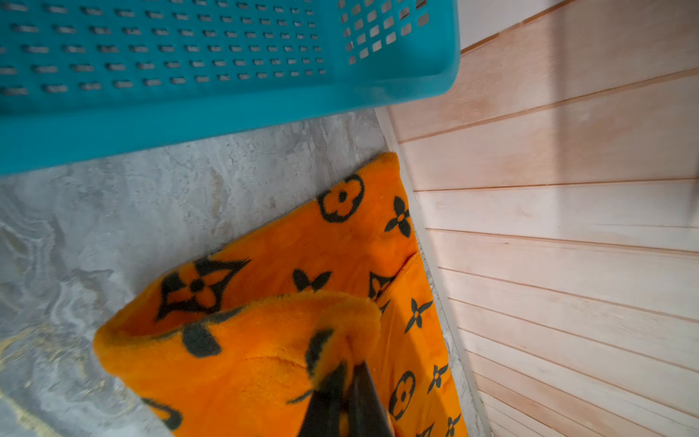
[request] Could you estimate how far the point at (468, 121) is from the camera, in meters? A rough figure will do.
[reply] about 0.25 meters
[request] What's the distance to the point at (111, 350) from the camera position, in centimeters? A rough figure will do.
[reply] about 14 centimeters
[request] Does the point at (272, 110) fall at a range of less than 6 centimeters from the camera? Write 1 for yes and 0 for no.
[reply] 0
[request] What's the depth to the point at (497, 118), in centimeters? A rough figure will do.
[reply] about 23 centimeters
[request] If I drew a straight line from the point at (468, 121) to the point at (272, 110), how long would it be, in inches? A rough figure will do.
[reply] about 8 inches
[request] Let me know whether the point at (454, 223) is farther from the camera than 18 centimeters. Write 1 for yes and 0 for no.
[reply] 1
